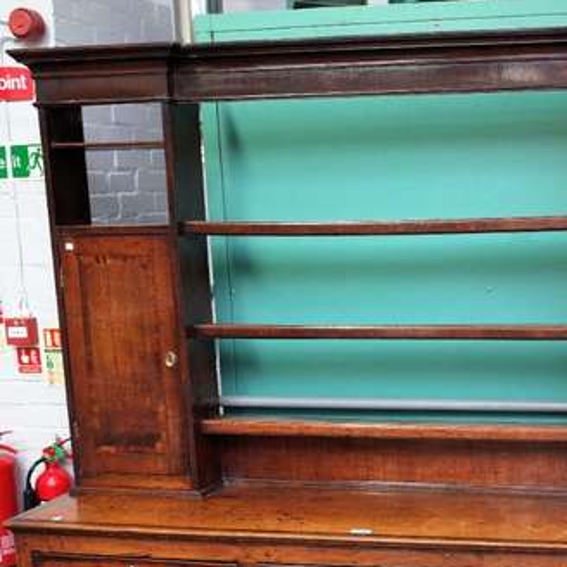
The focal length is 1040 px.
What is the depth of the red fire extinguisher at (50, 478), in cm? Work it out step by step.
Opposite edges: (68, 438), (25, 509)
Physical size: about 27.5 cm
Size in pixels = sqrt((68 - 25)^2 + (509 - 438)^2) = 83 px
Distance = focal length * physical size / size in pixels = 1040 * 27.5 / 83 = 344.6 cm
